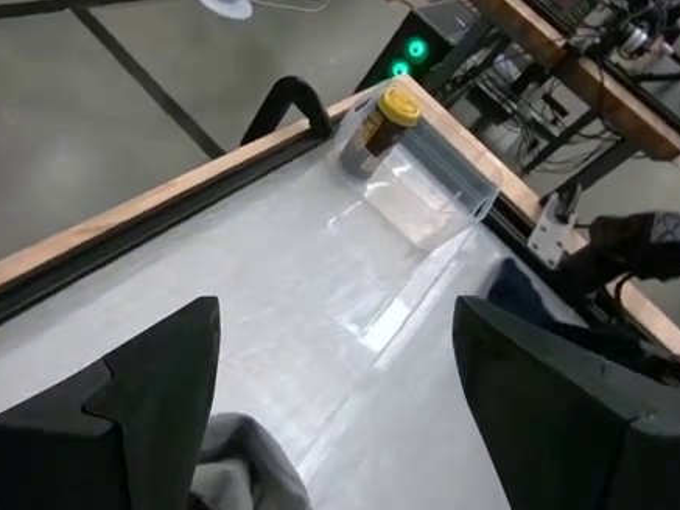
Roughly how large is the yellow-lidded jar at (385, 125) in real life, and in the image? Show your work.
Real span ≈ 11.4 cm
Edge pixels: (351, 173), (410, 93)
Span in the image = √((410 − 351)² + (173 − 93)²) = 99 px
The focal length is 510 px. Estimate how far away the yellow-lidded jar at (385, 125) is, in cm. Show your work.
Distance from the camera = focal length × real span ÷ span in the image = 510 × 11.4 ÷ 99 = 58.7 cm
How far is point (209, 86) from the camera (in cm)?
197.3
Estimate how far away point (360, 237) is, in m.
0.571
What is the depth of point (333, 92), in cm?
234.3
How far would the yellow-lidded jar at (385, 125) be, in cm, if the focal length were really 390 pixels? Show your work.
Distance from the camera = focal length × real span ÷ span in the image = 390 × 11.4 ÷ 99 = 44.9 cm
